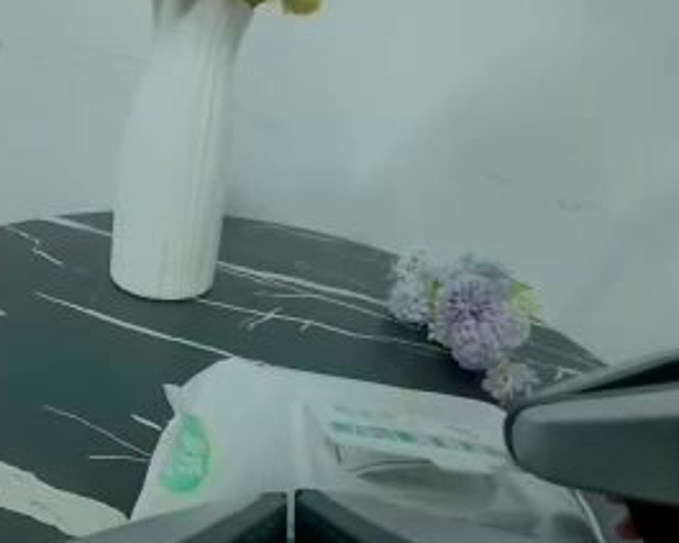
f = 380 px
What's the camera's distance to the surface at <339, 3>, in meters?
About 0.594 metres

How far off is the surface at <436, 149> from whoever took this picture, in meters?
About 0.683 metres

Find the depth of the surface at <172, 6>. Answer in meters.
About 0.234 metres

